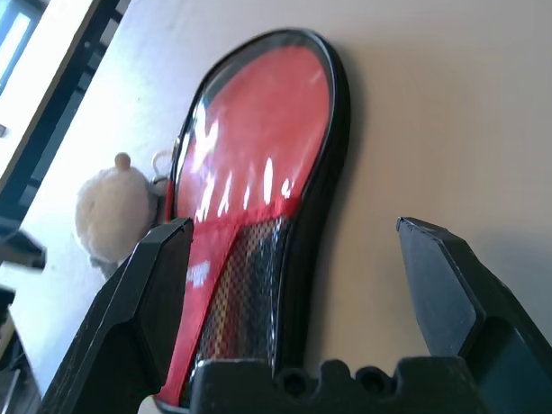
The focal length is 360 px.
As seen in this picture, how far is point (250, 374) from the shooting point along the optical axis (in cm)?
6.0

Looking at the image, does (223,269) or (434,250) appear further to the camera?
(223,269)

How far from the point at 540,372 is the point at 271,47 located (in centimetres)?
27.7

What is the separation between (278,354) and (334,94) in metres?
0.15

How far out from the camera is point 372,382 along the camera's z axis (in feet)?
0.20

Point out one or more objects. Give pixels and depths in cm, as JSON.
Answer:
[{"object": "white fluffy ball", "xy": [115, 215], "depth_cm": 30.4}]

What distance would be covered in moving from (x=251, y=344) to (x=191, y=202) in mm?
129

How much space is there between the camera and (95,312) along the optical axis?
76 millimetres

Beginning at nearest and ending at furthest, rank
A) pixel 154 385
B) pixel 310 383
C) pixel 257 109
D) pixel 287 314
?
pixel 310 383, pixel 154 385, pixel 287 314, pixel 257 109

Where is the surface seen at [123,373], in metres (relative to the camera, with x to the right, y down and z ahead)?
(-0.033, 0.036, 0.075)

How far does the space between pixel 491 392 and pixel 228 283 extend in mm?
152

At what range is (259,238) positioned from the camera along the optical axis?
207 mm

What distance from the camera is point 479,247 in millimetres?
149

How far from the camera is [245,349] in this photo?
0.18m

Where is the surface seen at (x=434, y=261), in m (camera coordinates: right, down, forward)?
(0.043, 0.015, 0.097)

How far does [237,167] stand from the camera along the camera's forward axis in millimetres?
251

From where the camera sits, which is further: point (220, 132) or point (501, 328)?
point (220, 132)

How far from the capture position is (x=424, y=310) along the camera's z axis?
10.1 centimetres
